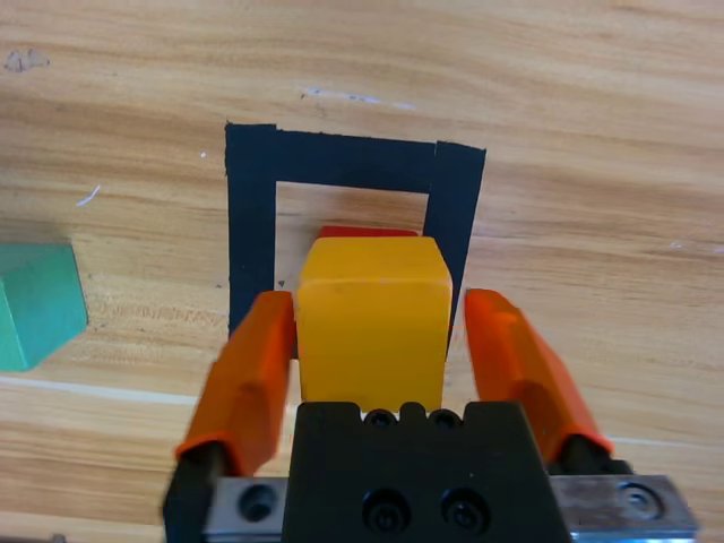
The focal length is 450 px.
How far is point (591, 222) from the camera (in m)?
0.182
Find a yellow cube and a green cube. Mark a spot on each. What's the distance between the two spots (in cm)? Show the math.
Yellow cube: at (373, 294), depth ≈ 10.9 cm
Green cube: at (43, 313), depth ≈ 17.6 cm
Gap in the image plane ≈ 13.1 cm
Depth gap = 17.6 − 10.9 = 6.7 cm
Straight-line distance = √(gap in the image plane² + depth gap²) = √(13.1² + 6.7²) = 14.7 cm
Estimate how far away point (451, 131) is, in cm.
17.2
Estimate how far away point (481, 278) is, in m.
0.193
